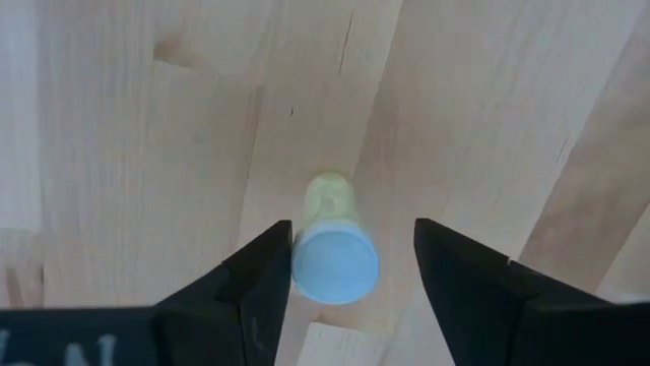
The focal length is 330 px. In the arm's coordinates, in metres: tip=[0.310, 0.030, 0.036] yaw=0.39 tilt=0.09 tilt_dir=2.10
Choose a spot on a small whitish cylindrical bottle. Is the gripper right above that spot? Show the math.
Small whitish cylindrical bottle: at (335, 260)
Where the gripper would land: (355, 233)
Offset right in the image ≈ -0.006 m
Offset up in the image ≈ -0.002 m
Image right, in the arm's axes = (cos(yaw), sin(yaw)) = (cos(0.39), sin(0.39)) = (0.925, 0.380)
Image up, in the arm's axes = (-sin(yaw), cos(yaw)) = (-0.380, 0.925)
Move = offset right · image right + offset up · image up = -0.006 · (0.925, 0.380) + (-0.002) · (-0.380, 0.925) = (-0.005, -0.004) m
New position = tip + move = (0.310, 0.030) + (-0.005, -0.004) = (0.305, 0.026) m
Length of the move = √((-0.005)² + (-0.004)²) = 0.006 m
Lined up (within 0.02 m)? 0.006 < 0.02, so yes
